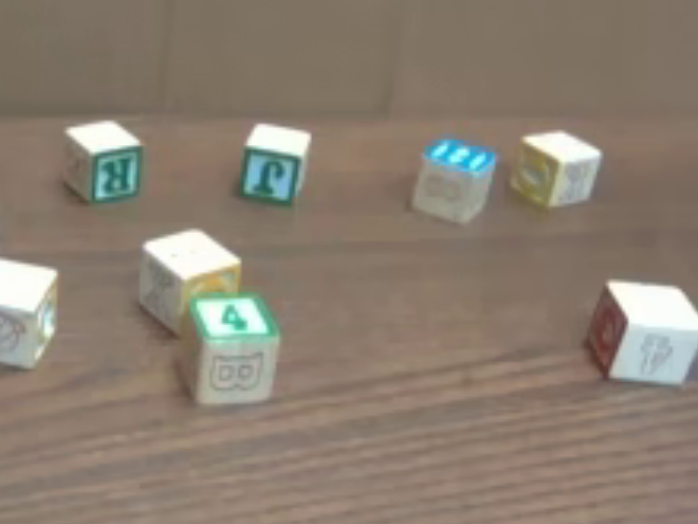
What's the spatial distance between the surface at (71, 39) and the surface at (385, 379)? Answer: About 29.9 centimeters.
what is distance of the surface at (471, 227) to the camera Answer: Looks like 56.4 centimeters.
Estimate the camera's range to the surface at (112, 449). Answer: The surface at (112, 449) sits about 35.8 centimeters away.
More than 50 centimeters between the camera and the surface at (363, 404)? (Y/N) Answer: N.
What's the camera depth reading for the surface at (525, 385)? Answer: The camera is 44.5 centimeters from the surface at (525, 385).
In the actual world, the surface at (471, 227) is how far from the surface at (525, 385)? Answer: approx 13.7 centimeters
